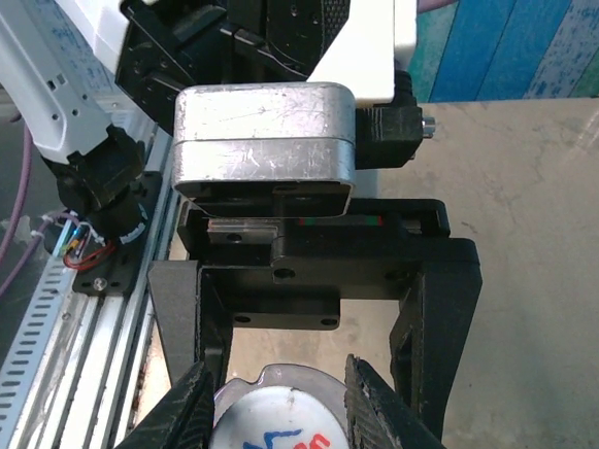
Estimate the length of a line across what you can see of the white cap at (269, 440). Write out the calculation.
True span ≈ 2.9 cm
Edge pixels: (210, 440), (346, 440)
Span in pixels = 346 − 210 = 136 px
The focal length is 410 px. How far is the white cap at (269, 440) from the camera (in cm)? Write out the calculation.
Depth = focal length × true span / span in pixels = 410 × 2.9 / 136 = 8.7 cm
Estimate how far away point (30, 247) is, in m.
0.509
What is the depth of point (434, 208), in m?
0.147
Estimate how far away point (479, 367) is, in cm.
39.3
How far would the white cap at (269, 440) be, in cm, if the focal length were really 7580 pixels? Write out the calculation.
Depth = focal length × true span / span in pixels = 7580 × 2.9 / 136 = 161.6 cm
